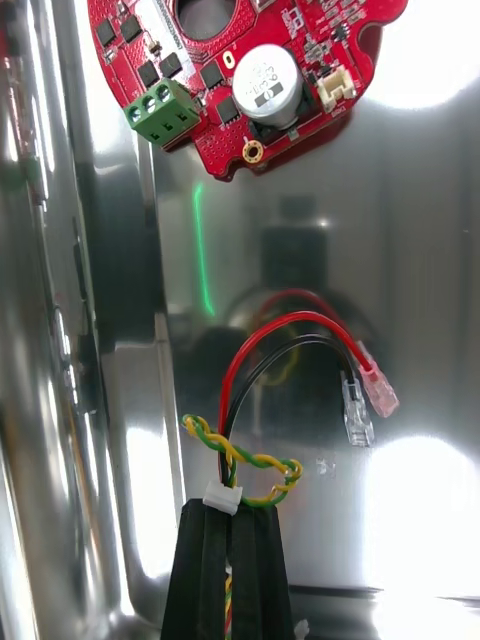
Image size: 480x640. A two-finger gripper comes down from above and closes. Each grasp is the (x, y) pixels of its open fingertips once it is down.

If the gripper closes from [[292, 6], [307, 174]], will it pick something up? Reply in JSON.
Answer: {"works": true}

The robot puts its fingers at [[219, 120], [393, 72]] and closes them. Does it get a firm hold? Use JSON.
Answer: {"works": true}

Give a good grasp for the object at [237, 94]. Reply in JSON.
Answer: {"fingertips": [[279, 5], [295, 180]]}

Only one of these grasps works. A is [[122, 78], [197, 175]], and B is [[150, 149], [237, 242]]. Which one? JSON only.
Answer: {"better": "A", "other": "finger_hits_object"}

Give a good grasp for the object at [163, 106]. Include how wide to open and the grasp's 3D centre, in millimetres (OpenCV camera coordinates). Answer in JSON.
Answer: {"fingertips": [[144, 65], [193, 168]], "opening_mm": 32, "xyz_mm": [-18, -58, 113]}

